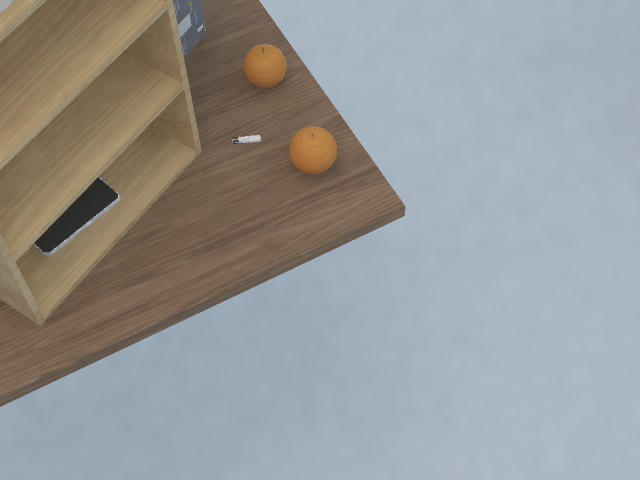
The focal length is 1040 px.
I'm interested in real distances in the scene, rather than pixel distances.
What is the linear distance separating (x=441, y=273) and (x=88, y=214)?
4.001 ft

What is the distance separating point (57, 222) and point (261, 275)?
31.6cm

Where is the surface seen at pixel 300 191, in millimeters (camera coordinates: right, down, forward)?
(-30, -74, 1595)

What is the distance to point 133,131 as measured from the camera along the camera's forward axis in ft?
4.742

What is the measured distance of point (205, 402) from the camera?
2.413m

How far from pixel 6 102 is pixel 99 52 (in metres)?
0.131

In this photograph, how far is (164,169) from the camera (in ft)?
5.278

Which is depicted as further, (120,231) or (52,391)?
(52,391)

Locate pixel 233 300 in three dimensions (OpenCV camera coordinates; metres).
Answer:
(-0.212, 0.148, 2.555)

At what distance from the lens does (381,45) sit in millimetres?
2990

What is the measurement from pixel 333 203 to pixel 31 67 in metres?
0.500

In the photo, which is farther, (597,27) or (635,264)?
(597,27)

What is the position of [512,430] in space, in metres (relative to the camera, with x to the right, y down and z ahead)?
(0.436, 0.432, 2.361)

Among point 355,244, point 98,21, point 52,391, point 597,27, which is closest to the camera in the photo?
point 98,21

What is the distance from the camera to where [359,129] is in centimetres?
282.9

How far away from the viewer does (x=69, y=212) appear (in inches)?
61.40

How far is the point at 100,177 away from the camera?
63.11 inches

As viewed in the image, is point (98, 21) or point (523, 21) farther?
point (523, 21)

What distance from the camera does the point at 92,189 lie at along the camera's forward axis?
5.187ft

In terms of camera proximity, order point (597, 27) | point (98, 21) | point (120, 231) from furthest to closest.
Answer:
point (597, 27) → point (120, 231) → point (98, 21)

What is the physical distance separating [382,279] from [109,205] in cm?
112.6

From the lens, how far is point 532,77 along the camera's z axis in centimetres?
291.5

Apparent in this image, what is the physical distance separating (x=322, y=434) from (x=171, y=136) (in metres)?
0.975
